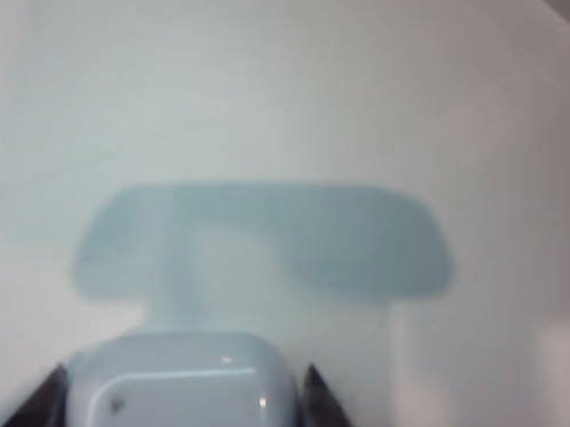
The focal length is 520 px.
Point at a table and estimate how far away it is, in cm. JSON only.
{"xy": [239, 77], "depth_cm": 13.4}
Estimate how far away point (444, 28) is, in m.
0.14
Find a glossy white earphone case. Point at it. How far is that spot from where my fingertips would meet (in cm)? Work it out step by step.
Where the fingertips would meet: at (187, 392), depth ≈ 9.5 cm
Glossy white earphone case: at (184, 401), depth ≈ 8.8 cm
Forward = object depth - fingertip depth = 8.8 - 9.5 = -0.7 cm
Right of the fingertips ≈ 0.0 cm
Down from the fingertips ≈ -0.1 cm
Total distance = √(forward² + right² + down²) = √((-0.7)² + 0.0² + (-0.1)²) = 0.7 cm
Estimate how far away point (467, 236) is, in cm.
12.4
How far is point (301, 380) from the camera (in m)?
0.11
